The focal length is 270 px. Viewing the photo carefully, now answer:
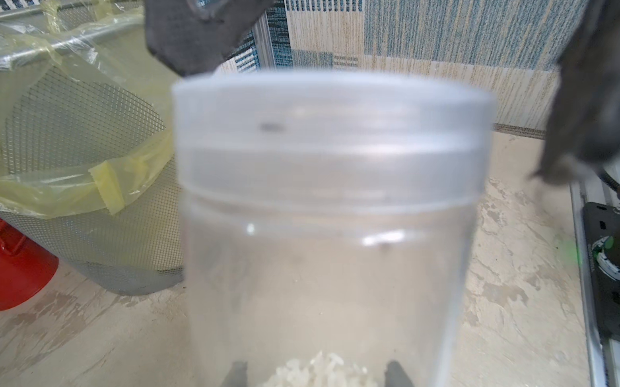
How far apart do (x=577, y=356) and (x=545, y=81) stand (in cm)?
45.6

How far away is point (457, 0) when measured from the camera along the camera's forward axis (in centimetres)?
49.5

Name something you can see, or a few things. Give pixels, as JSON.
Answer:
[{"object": "clear jar", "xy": [329, 227]}]

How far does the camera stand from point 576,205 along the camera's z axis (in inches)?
15.07

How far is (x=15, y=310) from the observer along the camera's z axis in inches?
14.36

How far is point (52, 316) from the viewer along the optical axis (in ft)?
1.155

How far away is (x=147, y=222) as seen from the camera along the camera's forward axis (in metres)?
0.290

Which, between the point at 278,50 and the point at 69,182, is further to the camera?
the point at 278,50

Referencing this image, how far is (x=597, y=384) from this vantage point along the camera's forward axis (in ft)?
0.794

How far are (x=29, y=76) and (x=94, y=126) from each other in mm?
44

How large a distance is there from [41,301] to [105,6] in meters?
0.364

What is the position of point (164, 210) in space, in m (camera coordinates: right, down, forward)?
(-0.159, 0.018, 0.299)

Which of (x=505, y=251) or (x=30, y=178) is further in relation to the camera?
(x=505, y=251)

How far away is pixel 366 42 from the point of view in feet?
2.054

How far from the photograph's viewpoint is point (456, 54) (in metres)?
0.543

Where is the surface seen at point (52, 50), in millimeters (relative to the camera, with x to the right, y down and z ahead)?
(-166, -86, 181)

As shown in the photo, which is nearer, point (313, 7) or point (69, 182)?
point (69, 182)

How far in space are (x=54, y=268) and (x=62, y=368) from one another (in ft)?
0.504
